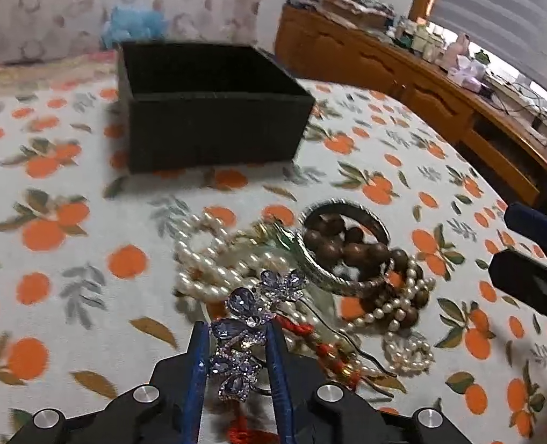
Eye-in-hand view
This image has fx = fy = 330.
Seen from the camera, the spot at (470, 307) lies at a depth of 20.5 cm.
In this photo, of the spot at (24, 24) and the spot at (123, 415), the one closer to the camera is the spot at (123, 415).
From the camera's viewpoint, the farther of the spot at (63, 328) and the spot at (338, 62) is the spot at (338, 62).
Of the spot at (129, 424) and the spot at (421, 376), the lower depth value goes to the spot at (129, 424).
